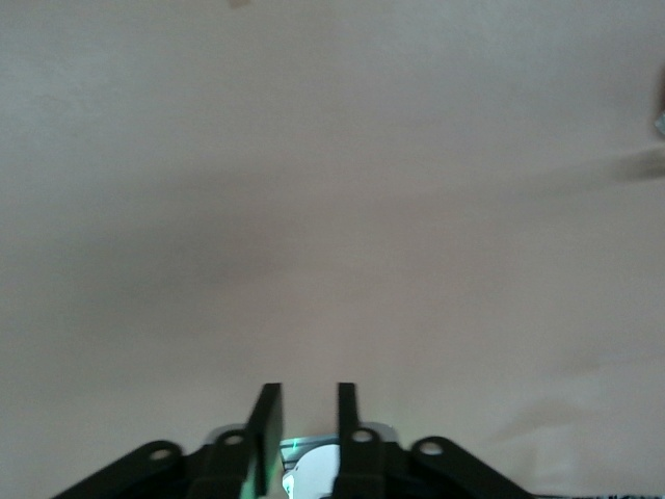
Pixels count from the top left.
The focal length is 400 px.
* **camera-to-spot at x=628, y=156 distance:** 49.9 cm.
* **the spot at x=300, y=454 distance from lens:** 66.6 cm.
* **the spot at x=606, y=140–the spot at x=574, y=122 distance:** 5.1 cm.
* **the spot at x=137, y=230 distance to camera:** 52.2 cm.
